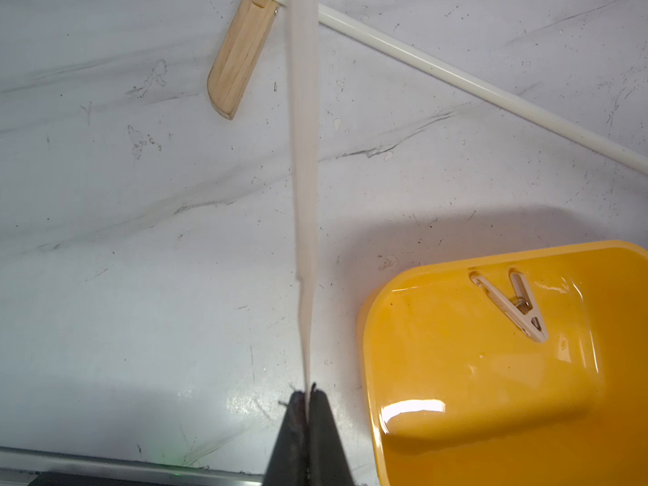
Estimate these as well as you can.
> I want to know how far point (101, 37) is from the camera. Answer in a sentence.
From the lens, point (101, 37) is about 25.6 cm away.
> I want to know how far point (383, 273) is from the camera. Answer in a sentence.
From the lens, point (383, 273) is about 27.3 cm away.
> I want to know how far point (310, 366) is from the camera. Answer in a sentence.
From the lens, point (310, 366) is about 25.6 cm away.
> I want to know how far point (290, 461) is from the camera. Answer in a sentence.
From the lens, point (290, 461) is about 6.8 cm away.
